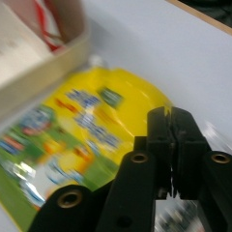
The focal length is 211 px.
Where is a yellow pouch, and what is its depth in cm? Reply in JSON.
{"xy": [82, 130], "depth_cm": 22.9}
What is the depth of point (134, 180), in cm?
6.1
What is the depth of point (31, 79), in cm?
25.1
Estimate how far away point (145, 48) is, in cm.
32.6
